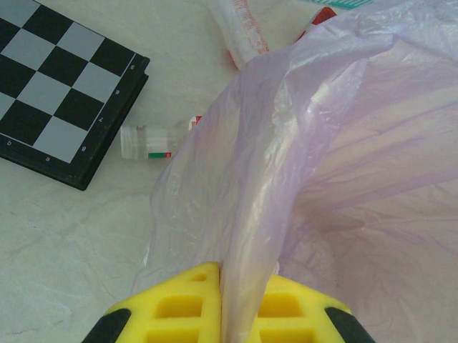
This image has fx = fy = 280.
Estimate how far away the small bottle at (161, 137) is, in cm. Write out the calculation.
Real span ≈ 3.8 cm
Endpoints: (160, 126), (164, 157)
Apparent span = √((164 - 160)² + (157 - 126)²) = 31 px
Distance = focal length · real span / apparent span = 280 · 3.8 / 31 = 34.3 cm
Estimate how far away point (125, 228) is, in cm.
33.9
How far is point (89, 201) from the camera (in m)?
0.33
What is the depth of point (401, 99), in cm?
17.1
